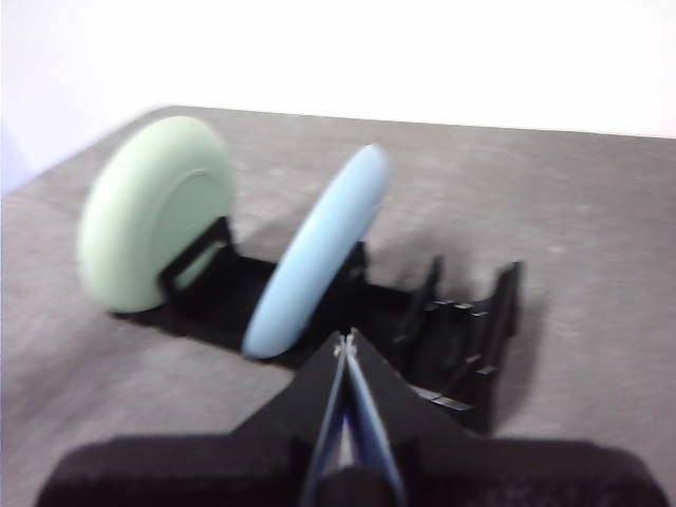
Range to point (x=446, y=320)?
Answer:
43.8 cm from the camera.
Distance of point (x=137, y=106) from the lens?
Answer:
Estimated at 105.6 cm.
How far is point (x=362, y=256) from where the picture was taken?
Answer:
Approximately 44.3 cm.
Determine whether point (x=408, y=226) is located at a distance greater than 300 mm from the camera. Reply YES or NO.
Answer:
YES
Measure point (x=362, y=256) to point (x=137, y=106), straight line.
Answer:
Looks like 84.1 cm.
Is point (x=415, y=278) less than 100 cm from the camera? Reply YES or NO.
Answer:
YES
